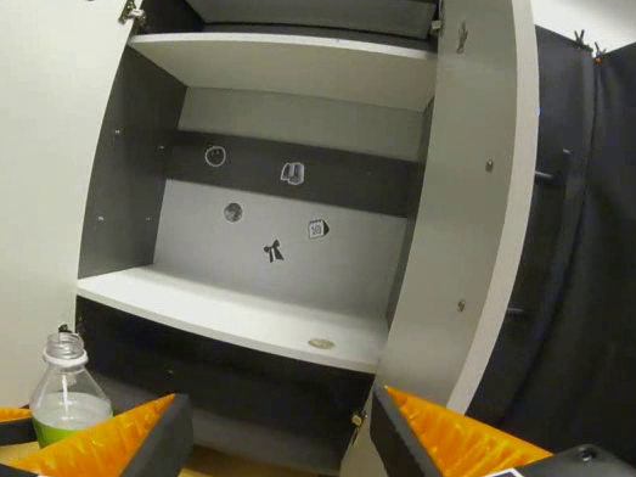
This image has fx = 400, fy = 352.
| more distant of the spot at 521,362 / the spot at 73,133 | The spot at 521,362. |
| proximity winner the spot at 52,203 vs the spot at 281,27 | The spot at 52,203. |
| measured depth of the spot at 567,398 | 83cm. |
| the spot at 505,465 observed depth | 8cm. |
